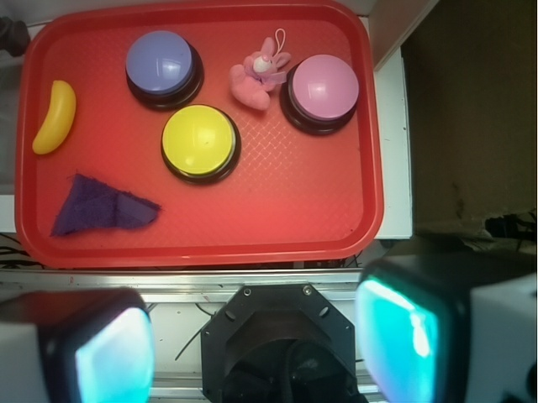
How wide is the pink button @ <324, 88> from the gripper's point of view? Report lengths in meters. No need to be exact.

approximately 0.07 m

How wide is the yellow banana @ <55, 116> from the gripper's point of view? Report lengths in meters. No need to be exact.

approximately 0.03 m

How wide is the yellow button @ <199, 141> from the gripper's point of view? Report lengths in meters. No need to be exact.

approximately 0.08 m

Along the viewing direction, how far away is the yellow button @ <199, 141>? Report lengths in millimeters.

approximately 286 mm

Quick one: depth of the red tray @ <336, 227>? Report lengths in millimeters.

approximately 318 mm

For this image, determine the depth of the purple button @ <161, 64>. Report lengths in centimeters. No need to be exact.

approximately 30 cm

